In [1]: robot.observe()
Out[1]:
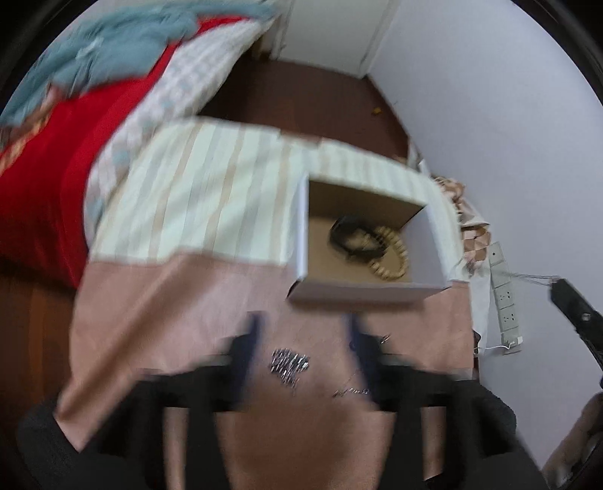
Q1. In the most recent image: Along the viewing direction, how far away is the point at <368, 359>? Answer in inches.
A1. 3.2 inches

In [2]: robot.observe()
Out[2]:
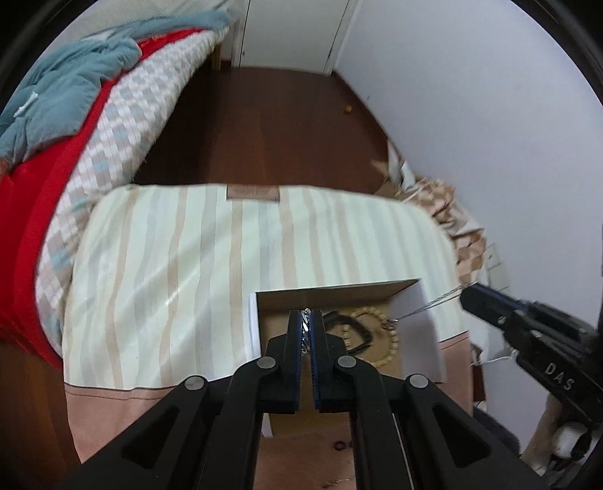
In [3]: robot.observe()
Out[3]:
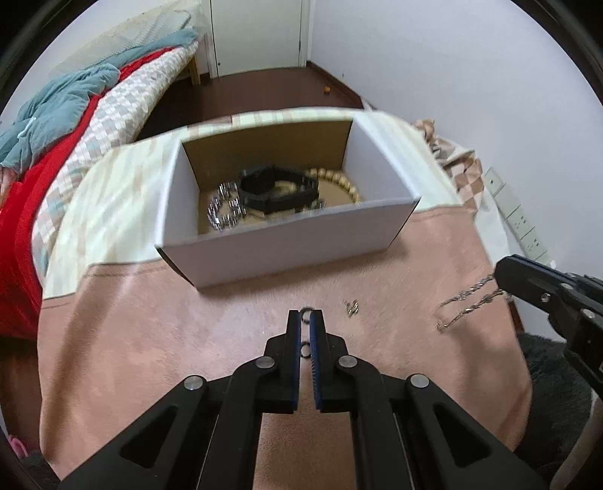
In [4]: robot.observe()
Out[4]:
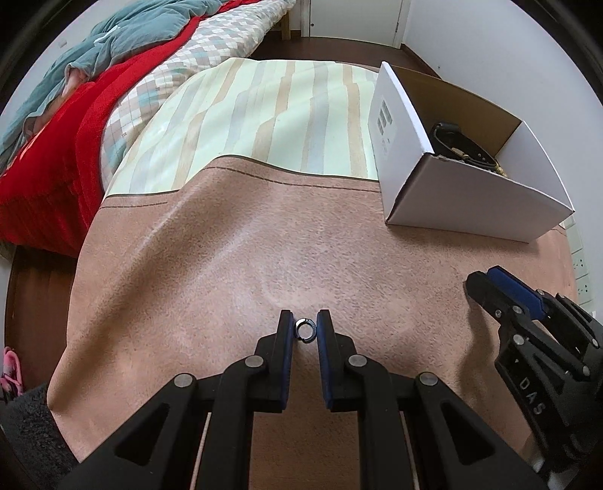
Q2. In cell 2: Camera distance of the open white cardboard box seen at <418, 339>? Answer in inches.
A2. 8.8 inches

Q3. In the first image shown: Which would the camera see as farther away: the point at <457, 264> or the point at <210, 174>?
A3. the point at <457, 264>

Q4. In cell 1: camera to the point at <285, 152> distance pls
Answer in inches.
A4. 13.4 inches

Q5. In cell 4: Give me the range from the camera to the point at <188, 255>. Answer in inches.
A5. 5.2 inches

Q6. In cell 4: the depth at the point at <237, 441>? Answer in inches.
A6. 1.7 inches

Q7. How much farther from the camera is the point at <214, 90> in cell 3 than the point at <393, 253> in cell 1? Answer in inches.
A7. 42.1 inches

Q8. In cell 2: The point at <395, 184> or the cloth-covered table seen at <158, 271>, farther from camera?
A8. the point at <395, 184>

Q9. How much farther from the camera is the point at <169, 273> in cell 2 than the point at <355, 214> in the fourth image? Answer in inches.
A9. 2.9 inches

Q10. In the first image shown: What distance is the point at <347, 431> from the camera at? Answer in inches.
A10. 7.9 inches

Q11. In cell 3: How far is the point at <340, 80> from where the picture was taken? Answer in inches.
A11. 53.3 inches

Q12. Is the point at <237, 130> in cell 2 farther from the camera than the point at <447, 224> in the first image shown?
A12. yes

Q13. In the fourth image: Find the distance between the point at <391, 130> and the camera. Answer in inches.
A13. 5.1 inches

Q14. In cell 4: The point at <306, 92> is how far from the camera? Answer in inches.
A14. 8.1 inches

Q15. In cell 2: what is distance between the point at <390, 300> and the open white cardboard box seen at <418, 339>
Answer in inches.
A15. 2.6 inches

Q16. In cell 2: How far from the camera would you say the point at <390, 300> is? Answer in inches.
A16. 10.8 inches

